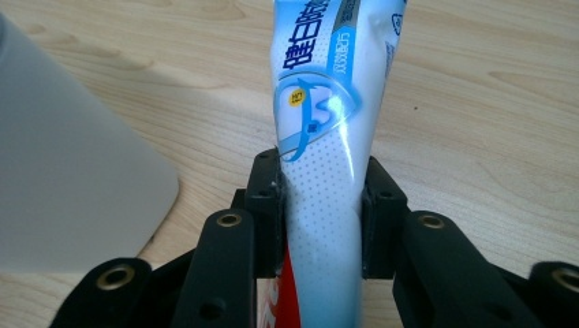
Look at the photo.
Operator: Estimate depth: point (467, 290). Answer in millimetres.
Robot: Around 51 mm
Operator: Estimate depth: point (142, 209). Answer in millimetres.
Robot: Around 145 mm
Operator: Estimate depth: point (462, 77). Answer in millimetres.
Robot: Around 183 mm
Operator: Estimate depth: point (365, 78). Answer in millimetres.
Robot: Around 75 mm
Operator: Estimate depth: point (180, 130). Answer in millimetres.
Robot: Around 192 mm
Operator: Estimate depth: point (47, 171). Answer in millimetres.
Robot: Around 94 mm
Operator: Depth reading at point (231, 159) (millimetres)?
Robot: Around 179 mm
